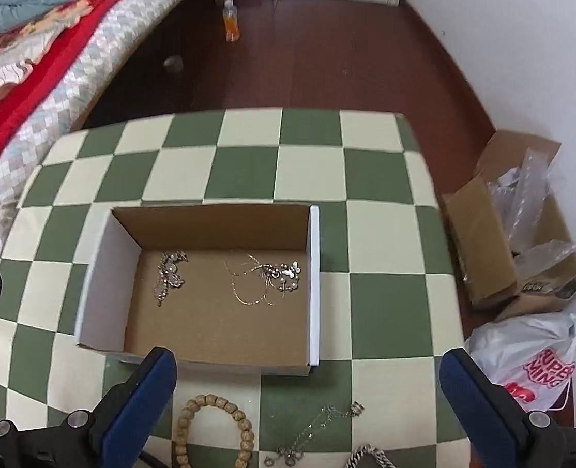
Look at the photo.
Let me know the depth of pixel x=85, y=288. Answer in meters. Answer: About 0.212 m from the camera.
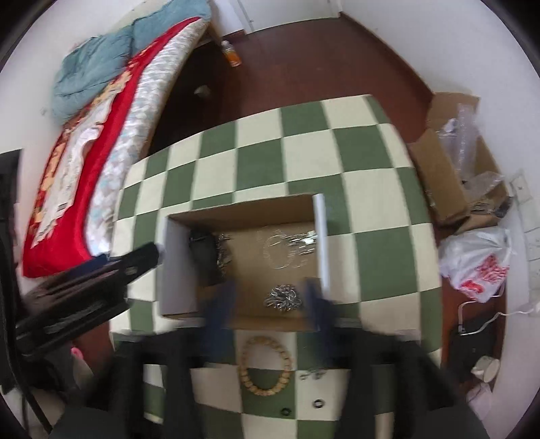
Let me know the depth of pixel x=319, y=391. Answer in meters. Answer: About 0.190 m from the camera.
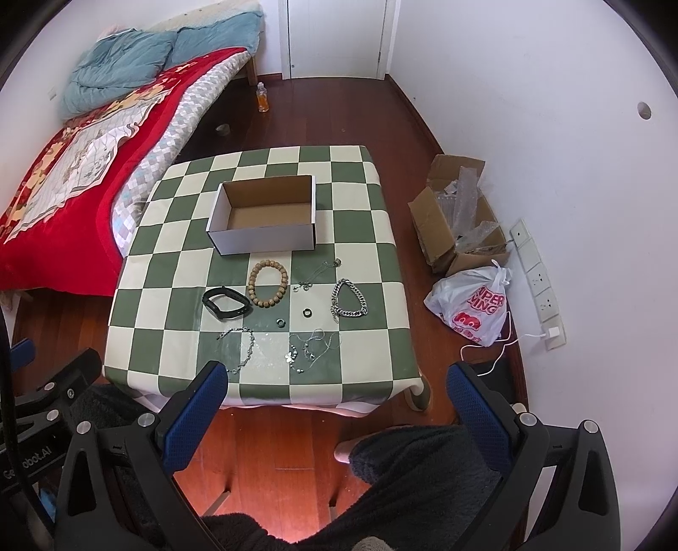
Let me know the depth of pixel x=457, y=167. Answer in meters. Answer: About 0.860 m from the camera.
